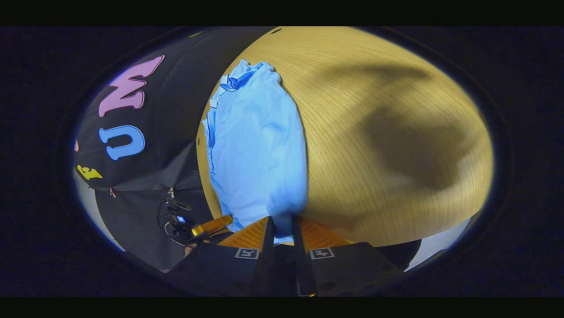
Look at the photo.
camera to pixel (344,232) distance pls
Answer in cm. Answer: 12.5 centimeters
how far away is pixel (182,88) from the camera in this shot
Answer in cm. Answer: 45.3 centimeters
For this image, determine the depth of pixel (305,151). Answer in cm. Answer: 15.4 centimeters
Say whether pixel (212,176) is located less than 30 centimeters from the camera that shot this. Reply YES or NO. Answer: NO
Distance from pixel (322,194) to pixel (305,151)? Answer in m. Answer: 0.058 meters
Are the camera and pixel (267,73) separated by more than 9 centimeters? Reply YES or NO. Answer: YES
